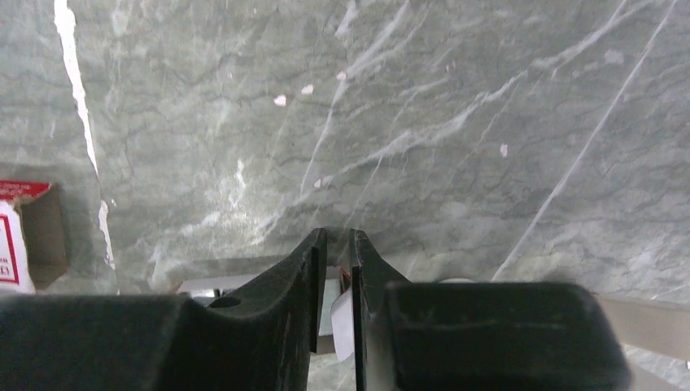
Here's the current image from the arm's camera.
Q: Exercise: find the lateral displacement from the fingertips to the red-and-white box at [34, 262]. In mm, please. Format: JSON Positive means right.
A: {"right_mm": -110}
